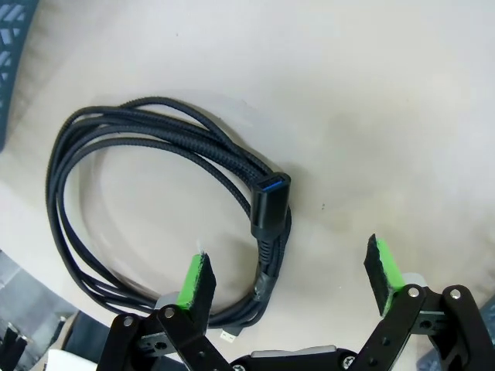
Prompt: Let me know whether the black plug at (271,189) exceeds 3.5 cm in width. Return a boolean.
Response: false

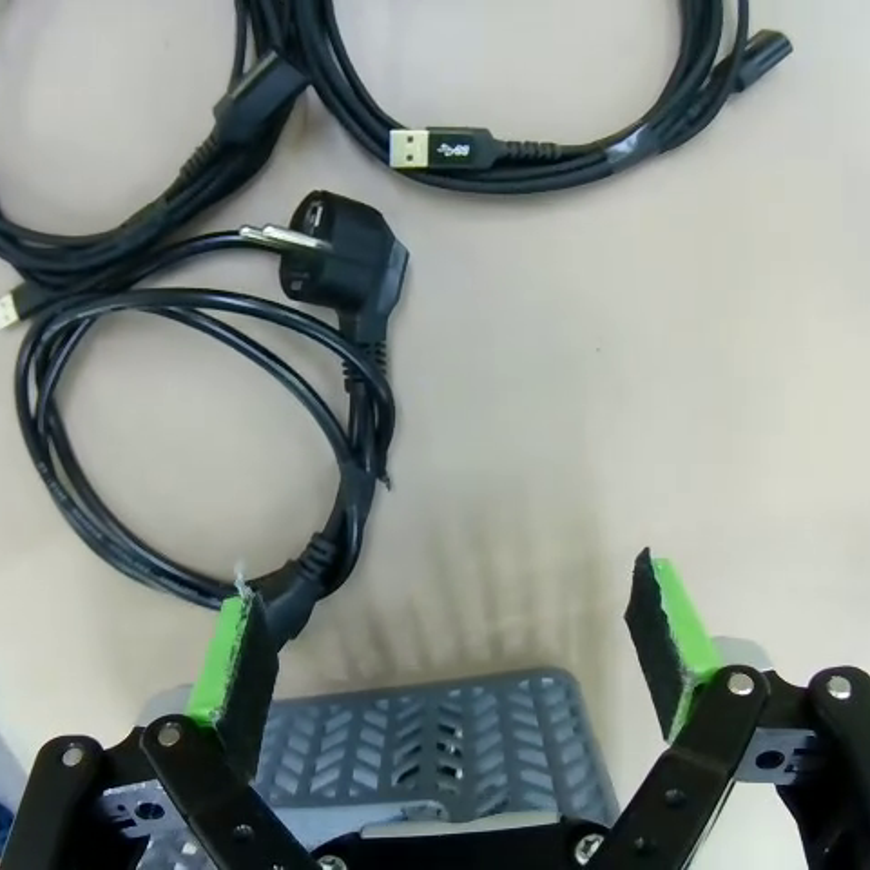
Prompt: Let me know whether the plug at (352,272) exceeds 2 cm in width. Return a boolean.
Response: true

